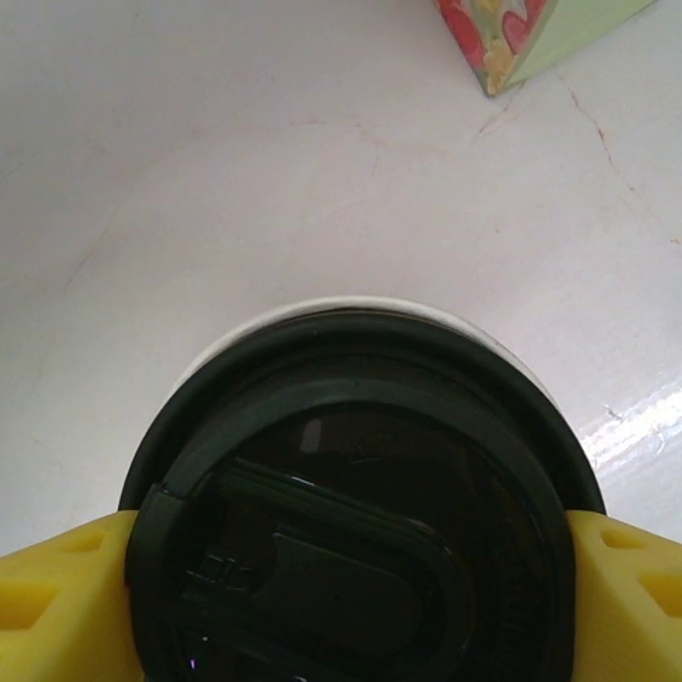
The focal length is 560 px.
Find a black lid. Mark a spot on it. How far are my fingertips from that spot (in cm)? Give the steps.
Where the fingertips would meet: pixel (355, 548), depth: about 9.4 cm
Black lid: pixel (353, 489), depth: about 8.5 cm
Ahead = object depth - fingertip depth = 8.5 - 9.4 = -0.9 cm
Right of the fingertips: about 0.0 cm
Down from the fingertips: about -1.2 cm
Straight-line distance = sqrt(ahead^2 + right^2 + down^2) = sqrt((-0.9)^2 + 0.0^2 + (-1.2)^2) = 1.5 cm
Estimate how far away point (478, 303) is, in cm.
21.1
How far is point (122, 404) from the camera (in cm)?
22.1
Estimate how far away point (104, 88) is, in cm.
21.4
